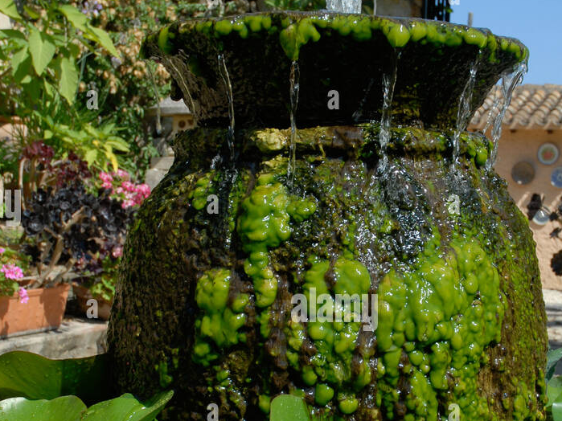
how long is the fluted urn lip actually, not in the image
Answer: 37.7 centimeters
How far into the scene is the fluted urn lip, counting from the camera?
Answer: 100.6 centimeters
